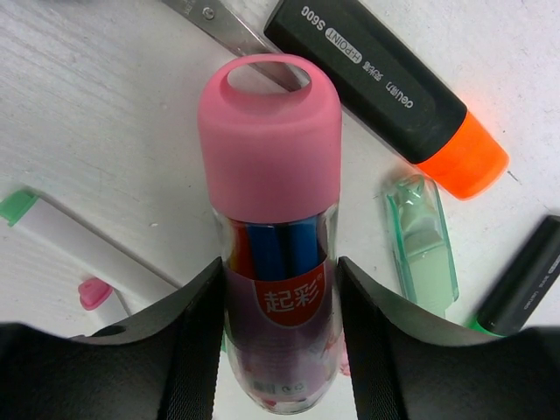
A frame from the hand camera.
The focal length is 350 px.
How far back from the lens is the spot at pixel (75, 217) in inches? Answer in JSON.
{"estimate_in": 5.0}
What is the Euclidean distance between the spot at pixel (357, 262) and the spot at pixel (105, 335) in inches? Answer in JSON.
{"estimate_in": 4.7}
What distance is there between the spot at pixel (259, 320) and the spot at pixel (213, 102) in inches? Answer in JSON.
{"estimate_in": 2.9}
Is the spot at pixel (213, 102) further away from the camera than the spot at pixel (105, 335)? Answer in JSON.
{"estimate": true}
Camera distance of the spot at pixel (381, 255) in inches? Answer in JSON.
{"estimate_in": 6.6}
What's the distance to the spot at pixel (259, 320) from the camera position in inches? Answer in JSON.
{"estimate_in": 4.7}
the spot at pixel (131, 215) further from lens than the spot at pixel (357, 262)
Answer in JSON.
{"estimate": false}
